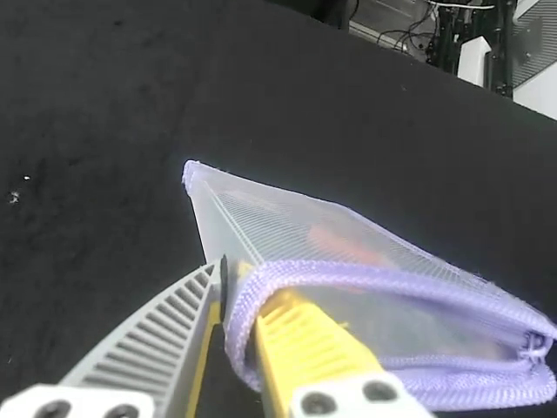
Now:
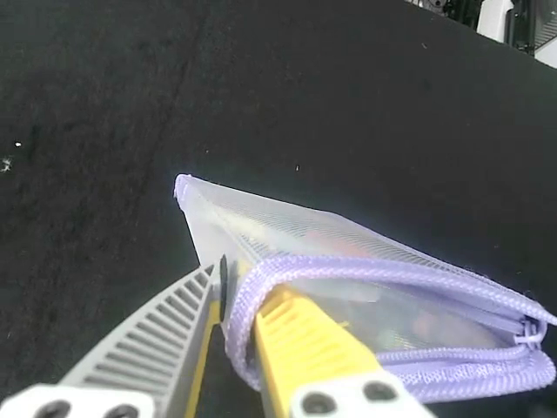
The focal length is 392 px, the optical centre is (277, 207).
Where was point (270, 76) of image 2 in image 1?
[262, 114]
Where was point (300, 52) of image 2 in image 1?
[289, 93]
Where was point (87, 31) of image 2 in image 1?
[92, 75]
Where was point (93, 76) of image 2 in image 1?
[98, 115]
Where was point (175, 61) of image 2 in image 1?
[174, 101]
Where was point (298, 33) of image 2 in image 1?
[287, 76]
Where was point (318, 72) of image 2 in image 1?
[307, 111]
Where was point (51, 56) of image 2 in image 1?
[59, 96]
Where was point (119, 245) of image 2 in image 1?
[120, 272]
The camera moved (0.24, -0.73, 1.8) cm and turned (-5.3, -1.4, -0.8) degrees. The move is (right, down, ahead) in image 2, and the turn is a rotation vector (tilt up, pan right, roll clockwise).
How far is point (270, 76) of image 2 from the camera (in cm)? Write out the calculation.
Same point in image 1: (262, 114)
Lens distortion: small
With the camera's turn undone = (262, 114) rotated by (5.3, 1.4, 0.8) degrees = (273, 75)
Disparity in x = 273 − 270 = 3 px, too small to triangulate
Depth by eye ≈ 33.3 cm
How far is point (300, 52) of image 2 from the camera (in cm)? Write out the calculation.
Same point in image 1: (289, 93)
Lens distortion: small
With the camera's turn undone = (289, 93) rotated by (5.3, 1.4, 0.8) degrees = (301, 53)
Disparity in x = 301 − 300 = 1 px, too small to triangulate
Depth by eye ≈ 34.1 cm
